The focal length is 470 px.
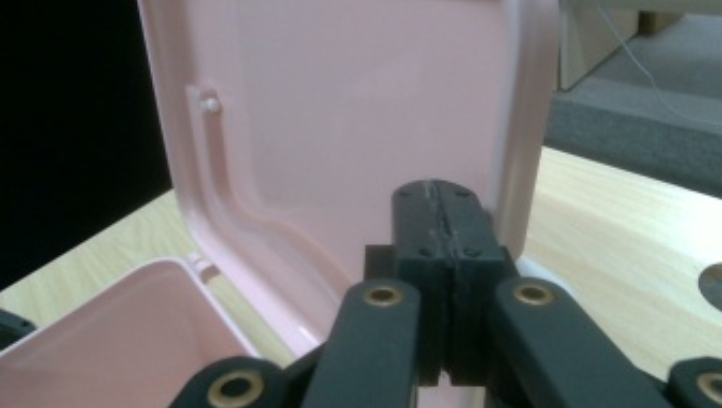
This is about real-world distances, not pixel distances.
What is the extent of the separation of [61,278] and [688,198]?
0.599 metres

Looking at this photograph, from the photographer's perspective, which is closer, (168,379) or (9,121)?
(168,379)

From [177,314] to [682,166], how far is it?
1.349m

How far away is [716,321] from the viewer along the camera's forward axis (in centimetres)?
28.4

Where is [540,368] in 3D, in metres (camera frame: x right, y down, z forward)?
(0.022, 0.020, 0.056)

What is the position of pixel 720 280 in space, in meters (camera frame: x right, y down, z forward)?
(0.249, 0.053, 0.310)

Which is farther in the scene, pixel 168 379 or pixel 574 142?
pixel 574 142

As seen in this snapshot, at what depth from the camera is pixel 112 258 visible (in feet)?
1.650

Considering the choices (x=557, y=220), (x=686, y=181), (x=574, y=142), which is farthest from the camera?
(x=574, y=142)

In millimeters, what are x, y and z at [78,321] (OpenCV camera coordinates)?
(-154, 64, 264)

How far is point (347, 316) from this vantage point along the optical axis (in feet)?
0.218

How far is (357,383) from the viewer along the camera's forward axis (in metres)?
0.055

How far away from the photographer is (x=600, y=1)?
137.7 centimetres

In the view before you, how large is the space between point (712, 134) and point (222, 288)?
1423mm

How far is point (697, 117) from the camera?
1318mm

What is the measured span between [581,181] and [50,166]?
38.75 inches

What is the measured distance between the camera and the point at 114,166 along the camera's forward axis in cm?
102.4

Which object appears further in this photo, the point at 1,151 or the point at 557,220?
the point at 1,151

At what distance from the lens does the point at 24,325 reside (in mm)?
269

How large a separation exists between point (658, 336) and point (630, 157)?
1.175 m

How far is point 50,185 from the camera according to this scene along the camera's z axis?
38.18 inches

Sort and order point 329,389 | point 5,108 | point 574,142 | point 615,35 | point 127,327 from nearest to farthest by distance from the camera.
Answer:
point 329,389
point 127,327
point 5,108
point 574,142
point 615,35

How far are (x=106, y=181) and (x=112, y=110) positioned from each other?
0.513ft
